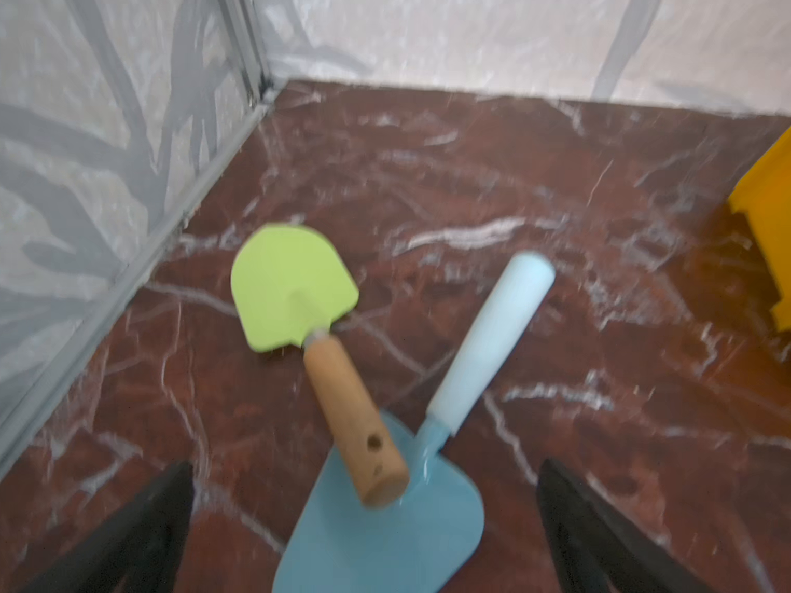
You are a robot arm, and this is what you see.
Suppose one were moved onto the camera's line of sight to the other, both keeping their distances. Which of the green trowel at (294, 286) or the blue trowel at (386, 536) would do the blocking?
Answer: The blue trowel.
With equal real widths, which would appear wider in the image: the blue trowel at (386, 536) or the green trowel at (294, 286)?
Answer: The blue trowel.
